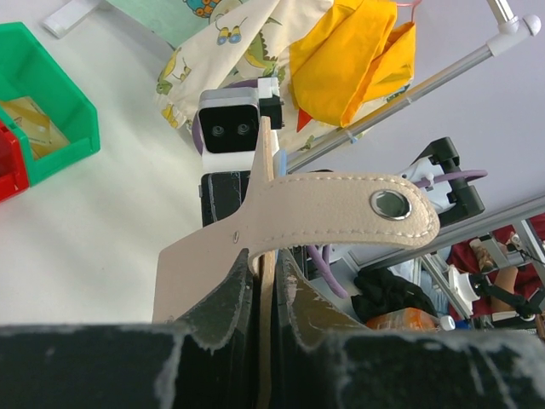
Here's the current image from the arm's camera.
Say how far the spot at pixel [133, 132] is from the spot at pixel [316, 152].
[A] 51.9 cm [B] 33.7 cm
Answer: B
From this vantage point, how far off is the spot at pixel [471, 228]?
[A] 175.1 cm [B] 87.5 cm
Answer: B
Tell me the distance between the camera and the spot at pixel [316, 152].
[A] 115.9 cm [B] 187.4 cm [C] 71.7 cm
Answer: C
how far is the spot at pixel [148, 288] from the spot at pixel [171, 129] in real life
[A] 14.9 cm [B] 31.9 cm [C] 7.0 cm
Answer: B
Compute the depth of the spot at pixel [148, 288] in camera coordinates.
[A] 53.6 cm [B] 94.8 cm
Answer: A
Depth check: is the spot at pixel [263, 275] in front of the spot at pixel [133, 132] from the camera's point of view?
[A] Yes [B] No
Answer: A
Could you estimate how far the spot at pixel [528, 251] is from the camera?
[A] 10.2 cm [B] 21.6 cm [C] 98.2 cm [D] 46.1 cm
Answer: C
